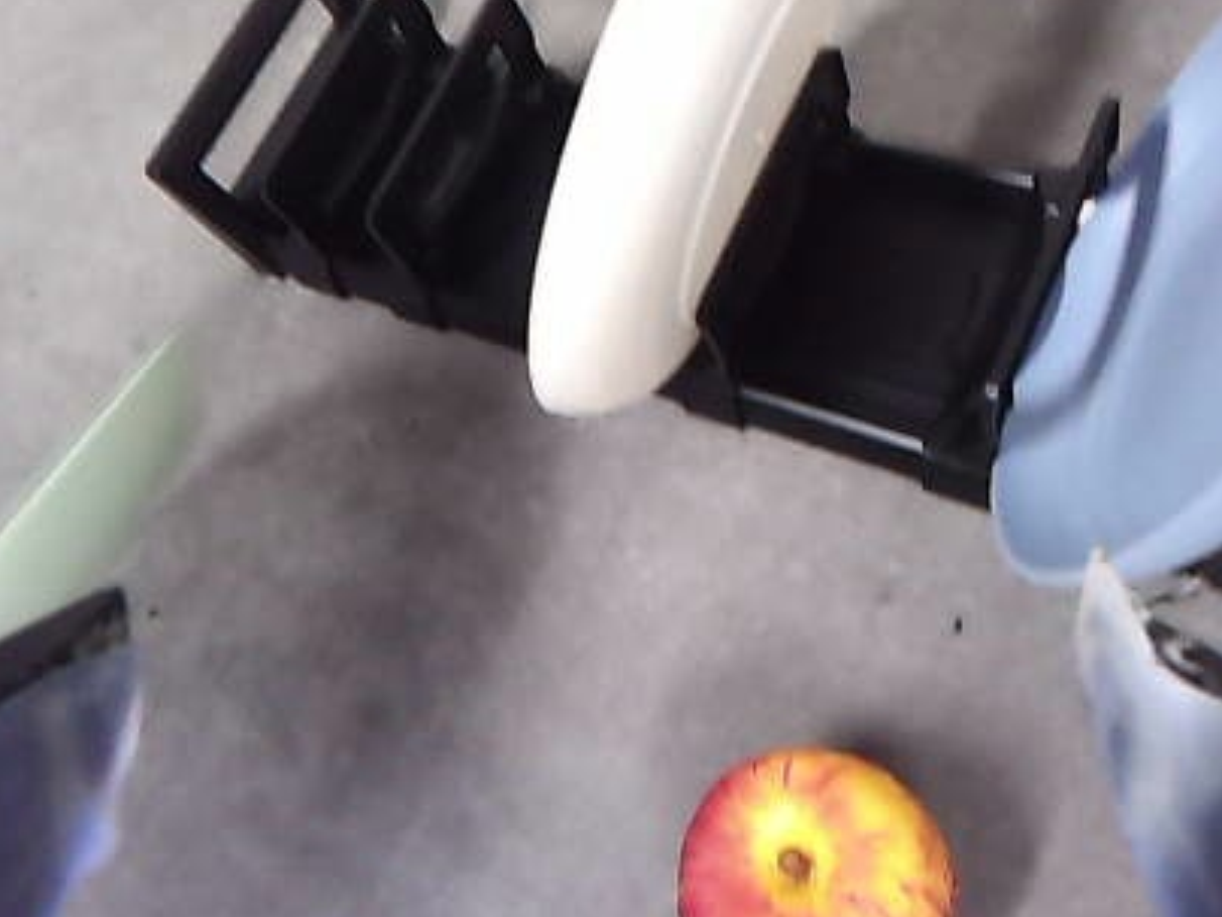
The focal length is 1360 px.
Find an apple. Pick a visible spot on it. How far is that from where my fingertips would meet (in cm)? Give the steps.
Where the fingertips would meet: at (621, 627), depth ≈ 13.4 cm
Apple: at (818, 876), depth ≈ 34.7 cm
Ahead = object depth − fingertip depth = 34.7 − 13.4 = 21.3 cm
Right of the fingertips ≈ 5.0 cm
Down from the fingertips ≈ 10.4 cm
Distance = √(ahead² + right² + down²) = √(21.3² + 5.0² + 10.4²) = 24.2 cm
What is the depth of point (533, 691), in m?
0.459
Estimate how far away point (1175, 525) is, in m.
0.286
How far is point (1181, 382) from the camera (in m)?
0.363
